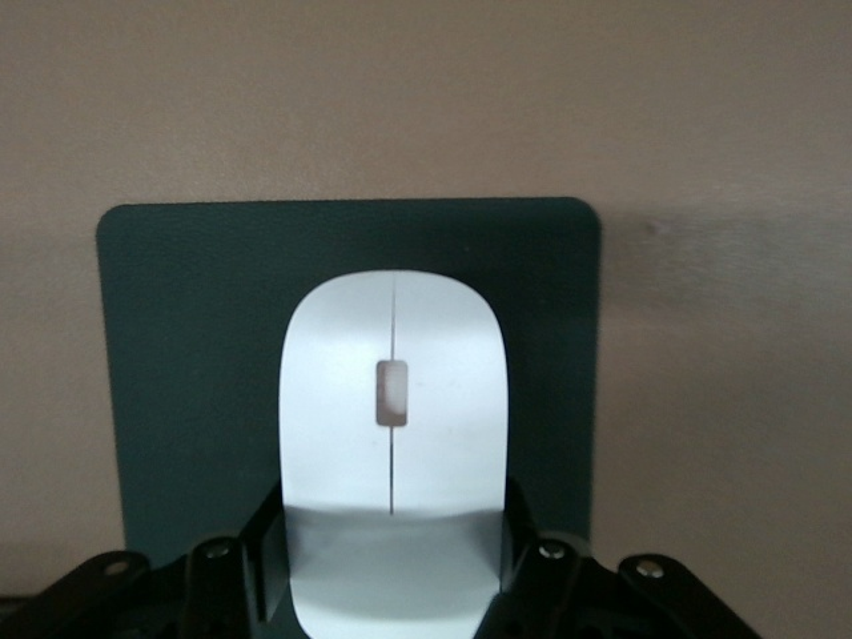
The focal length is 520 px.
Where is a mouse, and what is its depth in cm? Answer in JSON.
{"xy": [394, 386], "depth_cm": 13.1}
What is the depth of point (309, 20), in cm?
15.7
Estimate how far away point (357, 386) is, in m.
0.131
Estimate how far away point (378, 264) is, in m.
0.164
